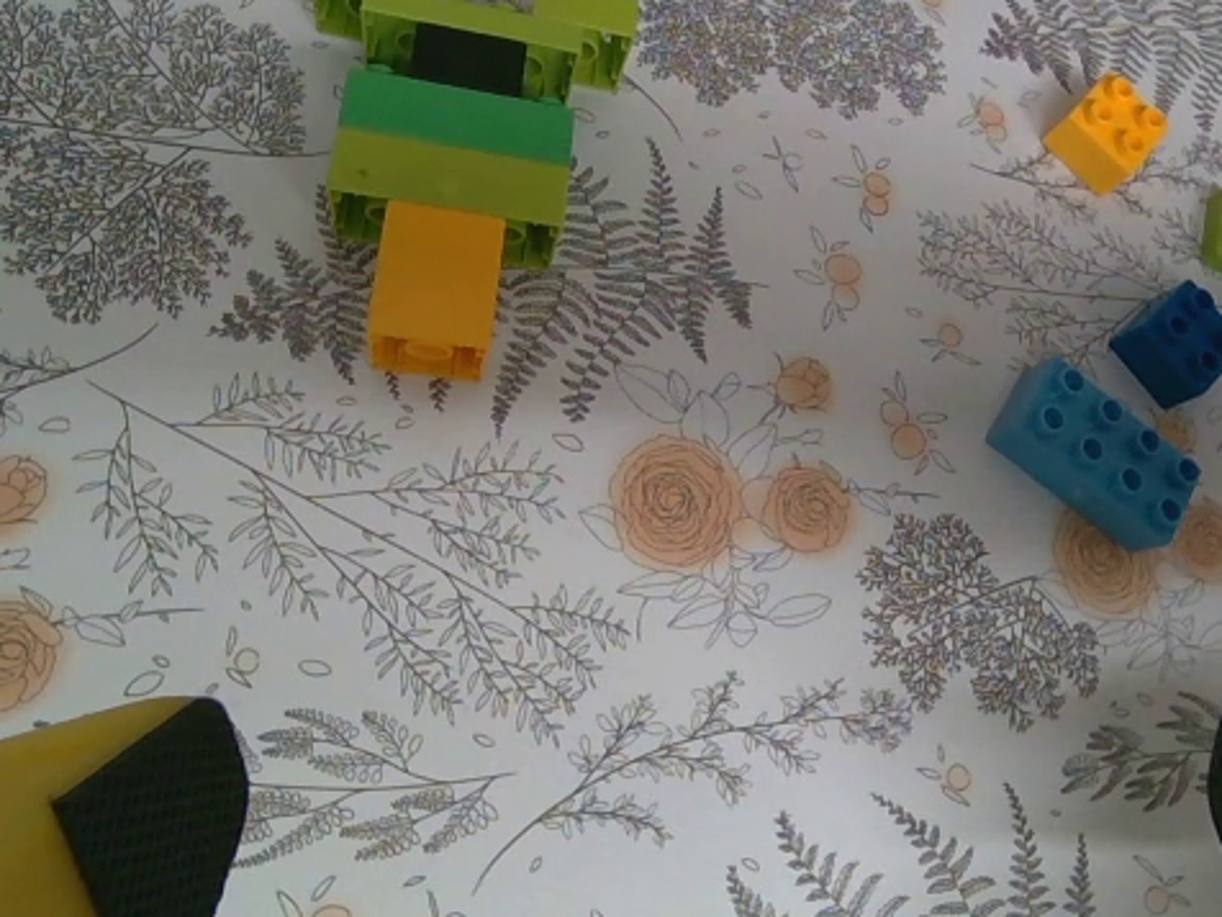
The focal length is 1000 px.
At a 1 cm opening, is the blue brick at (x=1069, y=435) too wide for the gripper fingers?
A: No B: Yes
B
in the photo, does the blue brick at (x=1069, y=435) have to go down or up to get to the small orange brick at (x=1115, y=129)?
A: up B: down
A
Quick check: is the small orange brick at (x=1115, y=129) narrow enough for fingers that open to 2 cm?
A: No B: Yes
A
